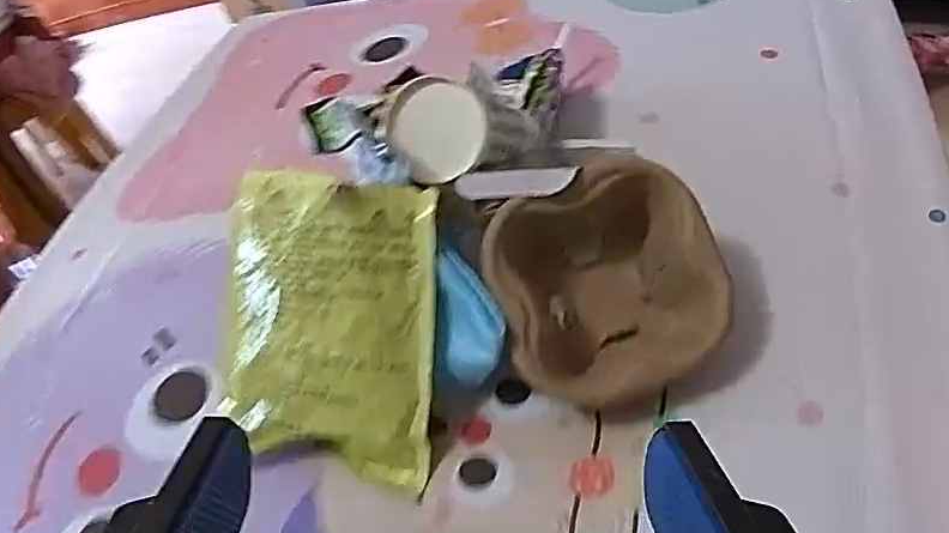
Question: For a two-finger grasp, how wide is the brown moulded tray (millimetres)?
Answer: 116

Question: Can you tell how far the yellow-green snack bag is from the camera (millimetres)?
Answer: 383

Question: what depth is the brown moulded tray at
Measure in millimetres.
Answer: 406

